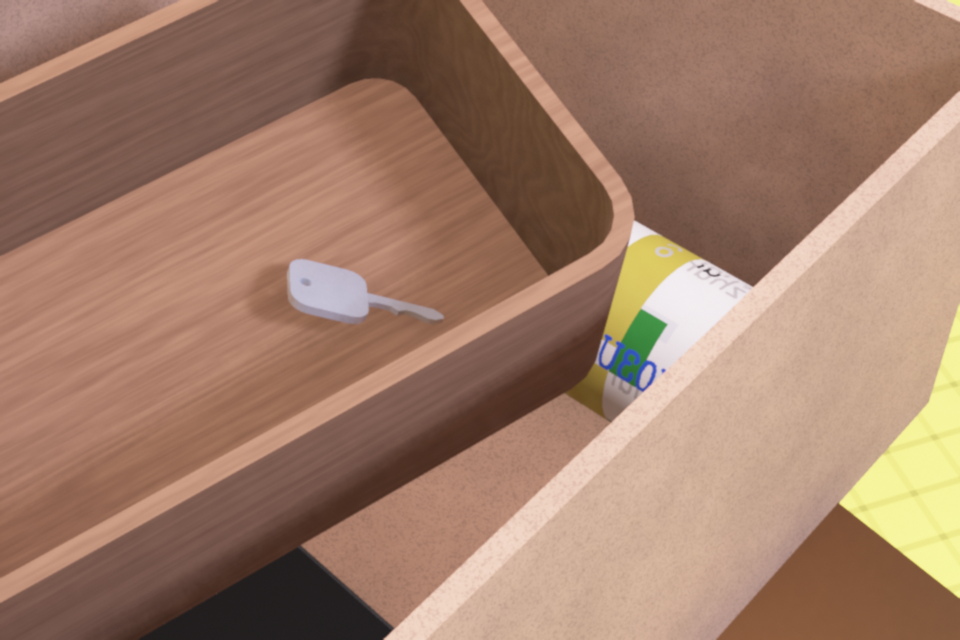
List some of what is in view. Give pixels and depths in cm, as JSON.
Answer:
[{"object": "key", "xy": [343, 295], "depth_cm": 55.9}]

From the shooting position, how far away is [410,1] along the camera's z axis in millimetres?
569

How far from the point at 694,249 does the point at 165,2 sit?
226 millimetres

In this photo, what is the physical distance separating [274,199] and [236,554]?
131 mm

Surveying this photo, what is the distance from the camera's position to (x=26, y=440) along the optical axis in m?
0.54

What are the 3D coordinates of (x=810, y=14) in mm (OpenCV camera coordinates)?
(111, -103, 605)

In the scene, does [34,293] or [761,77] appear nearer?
[34,293]

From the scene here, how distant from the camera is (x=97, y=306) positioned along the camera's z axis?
56.6 cm

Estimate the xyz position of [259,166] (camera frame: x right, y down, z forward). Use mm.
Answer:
(-73, -51, 594)

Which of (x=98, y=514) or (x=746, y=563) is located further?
(x=746, y=563)

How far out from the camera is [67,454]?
0.54 metres

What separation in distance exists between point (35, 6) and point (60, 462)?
17.7 centimetres

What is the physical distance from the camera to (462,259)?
0.58 metres

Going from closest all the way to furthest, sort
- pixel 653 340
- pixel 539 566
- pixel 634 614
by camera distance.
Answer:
pixel 539 566, pixel 634 614, pixel 653 340

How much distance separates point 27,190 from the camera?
55.2cm

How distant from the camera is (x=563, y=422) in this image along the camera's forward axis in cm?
66.7

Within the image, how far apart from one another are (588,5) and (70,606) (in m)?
0.32

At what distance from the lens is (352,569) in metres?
0.62
